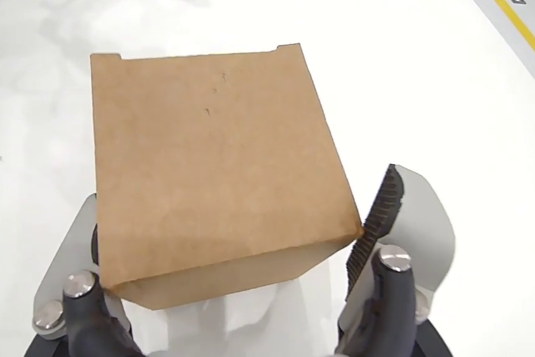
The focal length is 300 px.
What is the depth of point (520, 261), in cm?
19.5
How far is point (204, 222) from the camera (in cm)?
8.5
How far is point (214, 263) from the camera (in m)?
0.081
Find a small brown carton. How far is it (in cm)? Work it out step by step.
Location: (213, 163)
Endpoints: (96, 183), (344, 171)
Size in pixels = √((344 - 96)² + (183 - 171)²) = 248 px
Actual size ≈ 7.6 cm
Distance from the camera = focal length × actual size / size in pixels = 300 × 7.6 / 248 = 9.2 cm
